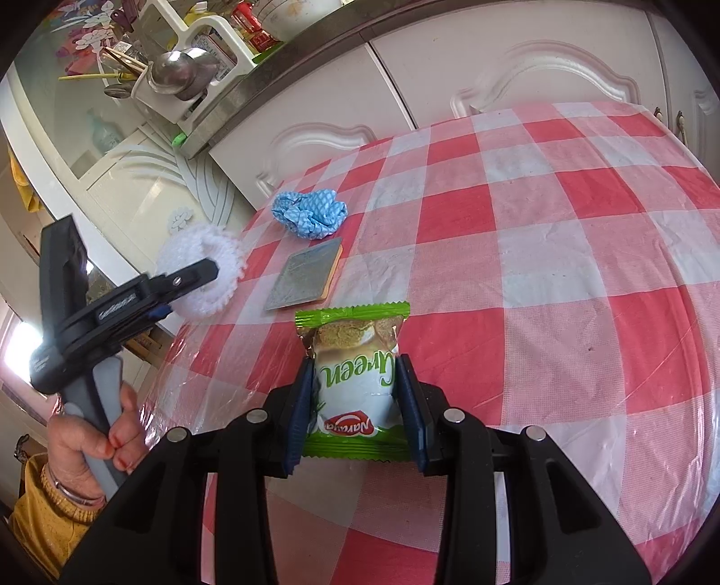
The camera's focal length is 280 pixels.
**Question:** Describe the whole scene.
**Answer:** A table with a red and white checked plastic cover fills much of the view, with a small packet between black gripper jaws, a flat grey item and a bunched-up blue item on it. On the left, a hand in a yellow sleeve holds another black gripper next to a fluffy white object. White cabinets and a counter with kitchen utensils are in the background.

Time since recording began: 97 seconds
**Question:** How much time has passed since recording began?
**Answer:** 97 seconds

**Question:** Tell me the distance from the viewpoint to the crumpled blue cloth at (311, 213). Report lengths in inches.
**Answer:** I'd estimate 9.2 inches.

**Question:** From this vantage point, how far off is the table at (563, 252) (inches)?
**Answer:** Roughly 4.6 inches from the viewpoint.

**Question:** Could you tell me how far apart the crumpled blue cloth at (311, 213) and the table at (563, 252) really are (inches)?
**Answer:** It's about 7.7 inches.

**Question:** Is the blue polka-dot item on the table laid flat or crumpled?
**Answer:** It is crumpled up.

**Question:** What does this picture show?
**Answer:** A gripper's black jaws are around a small green and white snack packet on a table with a red and white checked cover, in what looks like a kitchen.

